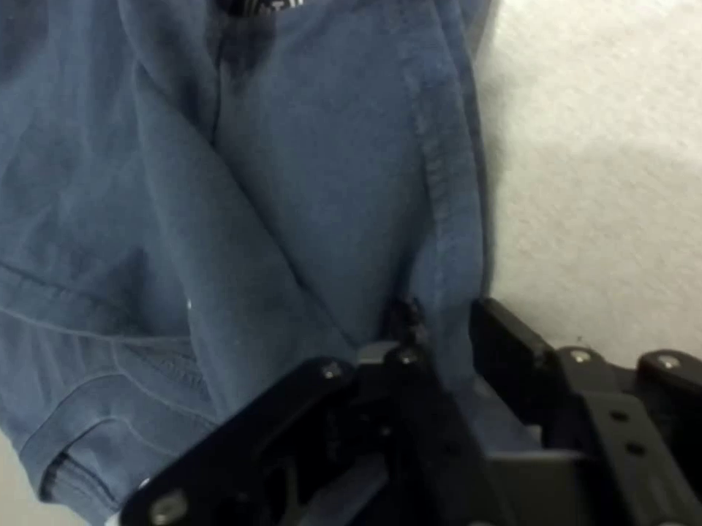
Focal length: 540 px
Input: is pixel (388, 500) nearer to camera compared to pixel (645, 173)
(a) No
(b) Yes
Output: b
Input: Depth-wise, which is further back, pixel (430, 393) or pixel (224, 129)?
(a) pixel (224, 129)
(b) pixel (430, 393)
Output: a
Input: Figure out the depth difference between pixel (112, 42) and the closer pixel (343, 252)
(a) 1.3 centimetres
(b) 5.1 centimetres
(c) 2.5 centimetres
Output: b
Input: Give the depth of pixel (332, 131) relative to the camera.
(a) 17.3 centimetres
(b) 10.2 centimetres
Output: a
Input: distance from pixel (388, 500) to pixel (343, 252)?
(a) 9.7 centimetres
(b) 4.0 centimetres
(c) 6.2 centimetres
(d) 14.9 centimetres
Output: a
